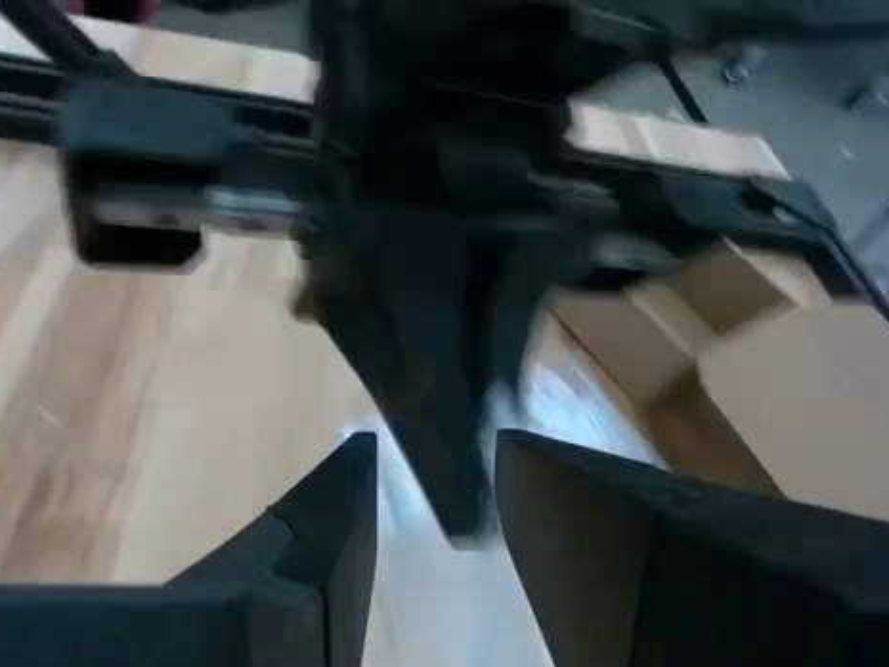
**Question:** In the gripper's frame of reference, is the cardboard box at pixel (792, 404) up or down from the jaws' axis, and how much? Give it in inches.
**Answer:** 3.1 inches down

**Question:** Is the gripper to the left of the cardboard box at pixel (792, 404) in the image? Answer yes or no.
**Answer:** Yes

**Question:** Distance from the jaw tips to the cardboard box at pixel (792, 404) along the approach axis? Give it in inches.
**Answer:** 7.2 inches

